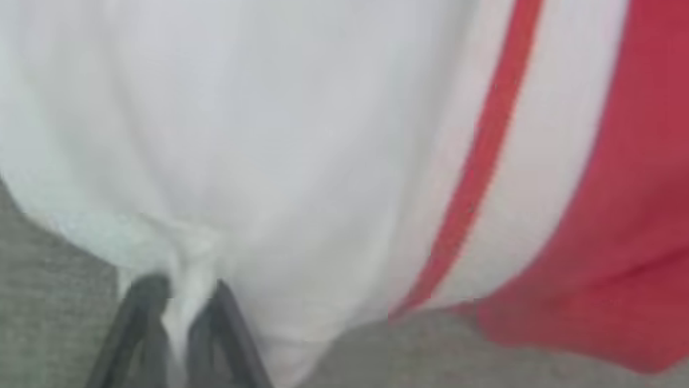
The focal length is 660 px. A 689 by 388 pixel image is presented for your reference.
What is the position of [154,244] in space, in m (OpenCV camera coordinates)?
(-0.028, 0.007, 0.095)

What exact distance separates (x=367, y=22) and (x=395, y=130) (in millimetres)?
19

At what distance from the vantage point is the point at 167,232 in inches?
3.78

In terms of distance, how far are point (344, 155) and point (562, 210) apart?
0.118 feet

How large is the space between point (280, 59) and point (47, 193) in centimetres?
4.2

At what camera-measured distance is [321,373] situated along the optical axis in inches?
4.36

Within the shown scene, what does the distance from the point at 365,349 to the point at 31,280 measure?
0.187 feet

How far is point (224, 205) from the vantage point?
102 mm

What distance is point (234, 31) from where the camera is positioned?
0.105 m

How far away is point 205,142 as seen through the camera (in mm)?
102

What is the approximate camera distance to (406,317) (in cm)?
11.7

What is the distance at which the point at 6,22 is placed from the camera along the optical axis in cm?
9.1

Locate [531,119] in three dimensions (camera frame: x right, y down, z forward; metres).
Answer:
(0.028, -0.011, 0.110)

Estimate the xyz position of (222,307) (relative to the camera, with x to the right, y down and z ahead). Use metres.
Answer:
(-0.017, 0.015, 0.087)

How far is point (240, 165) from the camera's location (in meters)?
0.104

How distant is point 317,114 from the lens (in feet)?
0.353

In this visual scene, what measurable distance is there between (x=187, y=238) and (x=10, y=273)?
0.028m

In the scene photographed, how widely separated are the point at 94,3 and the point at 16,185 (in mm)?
30
